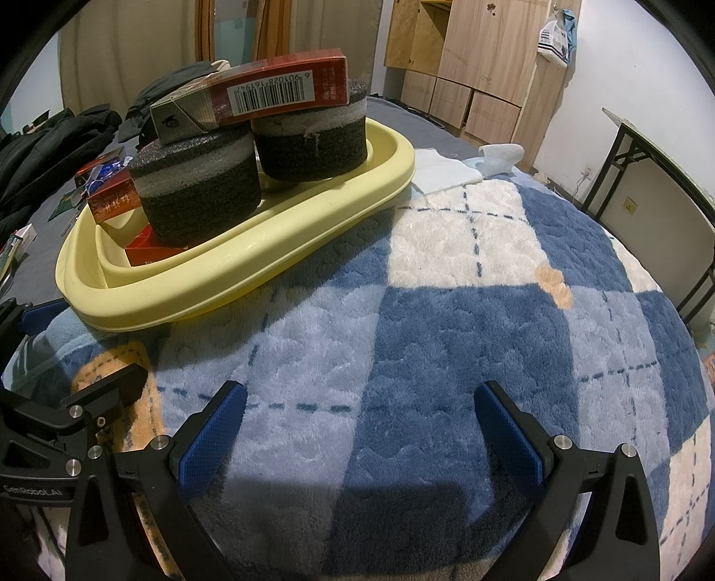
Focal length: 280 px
[request] Measure the spot at pixel x=482, y=302 to the spot at pixel x=269, y=477, straight line.
1. 4.8 centimetres 2. 7.6 centimetres 3. 11.9 centimetres 4. 18.8 centimetres
[reply] 3.
[request] For this image, determine the depth of the spot at pixel x=464, y=494.
1. 7.8 centimetres 2. 4.4 centimetres 3. 13.7 centimetres
[reply] 1.
[request] Which is nearest the camera out of the spot at pixel x=457, y=196 and the spot at pixel x=250, y=126?
1. the spot at pixel x=457, y=196 2. the spot at pixel x=250, y=126
[reply] 2.
